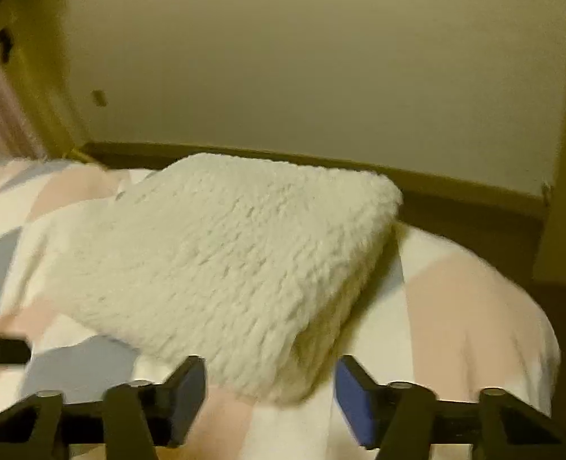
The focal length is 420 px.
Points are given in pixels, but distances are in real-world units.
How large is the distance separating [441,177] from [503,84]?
0.39 m

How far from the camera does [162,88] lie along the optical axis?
5.343 feet

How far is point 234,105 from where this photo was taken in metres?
1.53

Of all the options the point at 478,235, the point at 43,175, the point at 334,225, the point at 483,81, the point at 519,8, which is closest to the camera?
the point at 334,225

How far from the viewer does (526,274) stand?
103.2cm

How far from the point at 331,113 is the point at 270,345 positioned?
1.21m

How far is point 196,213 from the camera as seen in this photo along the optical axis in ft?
1.23

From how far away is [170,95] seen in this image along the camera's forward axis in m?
1.64

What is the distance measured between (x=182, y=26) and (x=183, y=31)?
0.02 metres

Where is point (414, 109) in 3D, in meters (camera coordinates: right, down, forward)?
(0.399, -0.371, 1.219)

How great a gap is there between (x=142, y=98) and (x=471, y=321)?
1.73 metres

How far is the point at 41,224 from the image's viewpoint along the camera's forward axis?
479 mm

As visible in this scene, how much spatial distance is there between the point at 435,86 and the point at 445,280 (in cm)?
96.1

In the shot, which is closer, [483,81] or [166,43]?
[483,81]

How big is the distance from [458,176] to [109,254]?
1197 millimetres

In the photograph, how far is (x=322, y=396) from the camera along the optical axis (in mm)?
283

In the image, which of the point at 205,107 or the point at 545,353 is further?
the point at 205,107

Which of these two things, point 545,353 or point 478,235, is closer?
point 545,353

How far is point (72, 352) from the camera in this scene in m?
0.32

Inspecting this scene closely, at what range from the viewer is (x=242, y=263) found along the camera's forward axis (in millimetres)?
315

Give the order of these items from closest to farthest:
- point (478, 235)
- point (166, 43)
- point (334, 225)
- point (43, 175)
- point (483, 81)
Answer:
point (334, 225), point (43, 175), point (483, 81), point (478, 235), point (166, 43)

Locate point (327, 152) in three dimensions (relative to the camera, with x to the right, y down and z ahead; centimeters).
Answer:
(15.8, -27.9, 149.7)

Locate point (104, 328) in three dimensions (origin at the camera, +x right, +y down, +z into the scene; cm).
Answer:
(-15.1, 8.1, 32.9)
